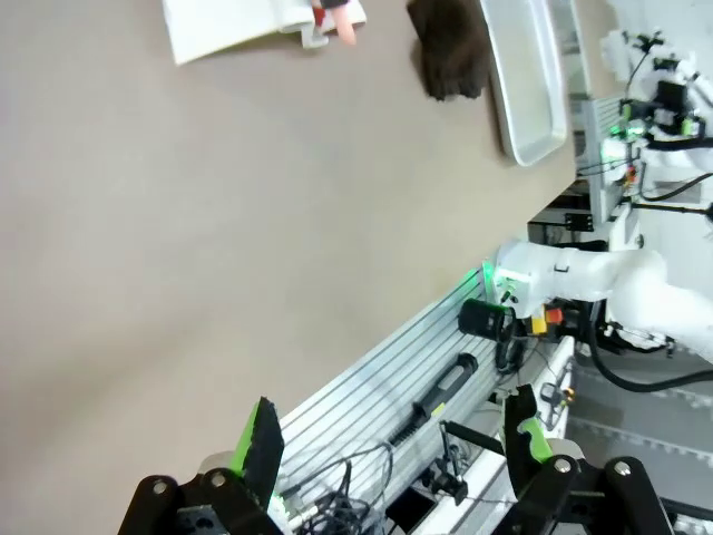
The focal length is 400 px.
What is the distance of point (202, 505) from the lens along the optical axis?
0.093 meters

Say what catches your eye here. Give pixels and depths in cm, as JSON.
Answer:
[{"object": "cloth", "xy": [451, 57], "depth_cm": 42.6}, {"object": "table", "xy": [224, 223], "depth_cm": 31.9}]

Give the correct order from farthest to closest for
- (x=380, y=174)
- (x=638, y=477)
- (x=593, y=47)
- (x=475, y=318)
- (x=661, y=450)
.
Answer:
(x=661, y=450)
(x=593, y=47)
(x=475, y=318)
(x=380, y=174)
(x=638, y=477)

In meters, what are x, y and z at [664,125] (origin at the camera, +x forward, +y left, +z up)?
(0.489, -0.498, 0.240)

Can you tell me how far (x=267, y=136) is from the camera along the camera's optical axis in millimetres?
332

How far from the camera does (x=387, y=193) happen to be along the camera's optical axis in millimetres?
441

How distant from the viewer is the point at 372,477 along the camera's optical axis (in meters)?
0.719

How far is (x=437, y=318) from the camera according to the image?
2.608 ft

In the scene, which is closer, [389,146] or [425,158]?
[389,146]

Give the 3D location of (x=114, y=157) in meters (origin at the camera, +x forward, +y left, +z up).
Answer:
(0.248, 0.175, 0.083)

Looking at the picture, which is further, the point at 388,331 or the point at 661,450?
the point at 661,450

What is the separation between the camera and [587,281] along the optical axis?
76.0 cm

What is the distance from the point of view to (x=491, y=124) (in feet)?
1.893

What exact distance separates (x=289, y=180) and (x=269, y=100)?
74 mm

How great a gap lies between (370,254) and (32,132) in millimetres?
343

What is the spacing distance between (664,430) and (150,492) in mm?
3557

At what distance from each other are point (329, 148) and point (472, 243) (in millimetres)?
294

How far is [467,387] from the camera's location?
0.901 metres
